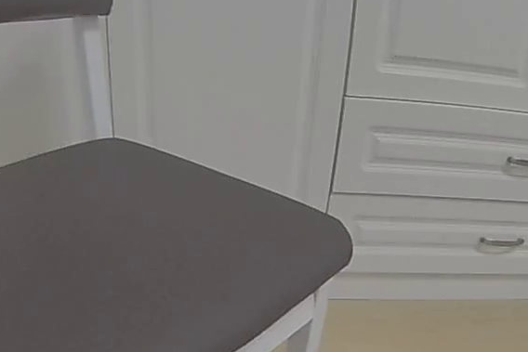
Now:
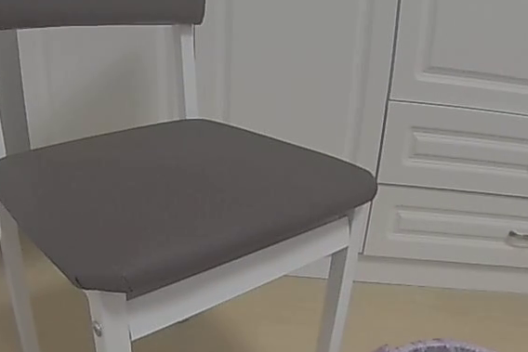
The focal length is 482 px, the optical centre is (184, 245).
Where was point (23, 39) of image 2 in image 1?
out of view
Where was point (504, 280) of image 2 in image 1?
[472, 288]
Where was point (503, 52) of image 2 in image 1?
[478, 38]
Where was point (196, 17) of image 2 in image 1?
[102, 5]
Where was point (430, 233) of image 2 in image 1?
[393, 244]
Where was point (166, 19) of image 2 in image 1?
[63, 11]
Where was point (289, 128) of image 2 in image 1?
[227, 133]
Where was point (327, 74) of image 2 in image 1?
[271, 68]
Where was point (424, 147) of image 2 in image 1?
[386, 149]
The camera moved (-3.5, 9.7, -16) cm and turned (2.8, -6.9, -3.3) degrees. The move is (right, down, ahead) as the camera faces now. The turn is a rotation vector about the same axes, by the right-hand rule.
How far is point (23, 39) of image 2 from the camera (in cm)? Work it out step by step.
In image 1: out of view, so can't triangulate
Depth by eye ≈ 98.1 cm
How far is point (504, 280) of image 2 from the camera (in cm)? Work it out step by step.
In image 1: (472, 288)
Lens distortion: too large to triangulate
Depth by eye ≈ 105.9 cm
